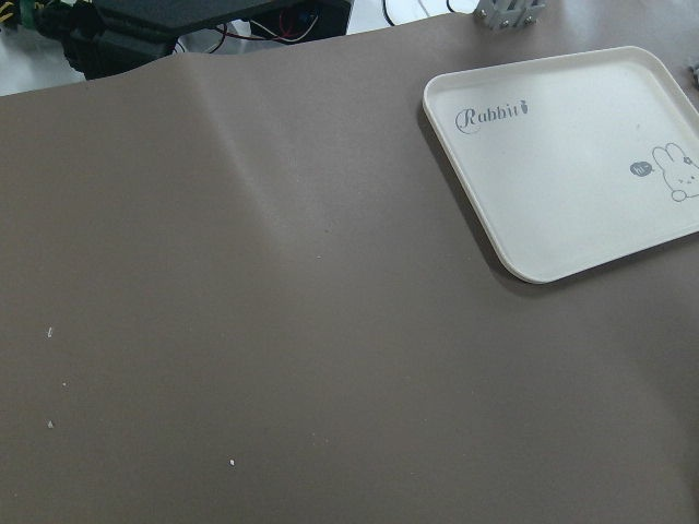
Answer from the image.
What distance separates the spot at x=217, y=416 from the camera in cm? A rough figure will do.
33
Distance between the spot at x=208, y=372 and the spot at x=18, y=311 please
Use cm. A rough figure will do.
13
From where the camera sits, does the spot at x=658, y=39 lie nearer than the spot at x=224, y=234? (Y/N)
N
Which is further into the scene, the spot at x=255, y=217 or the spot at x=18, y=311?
spot at x=255, y=217
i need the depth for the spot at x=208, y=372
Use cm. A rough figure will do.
34
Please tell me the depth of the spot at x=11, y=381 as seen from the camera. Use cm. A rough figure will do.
32
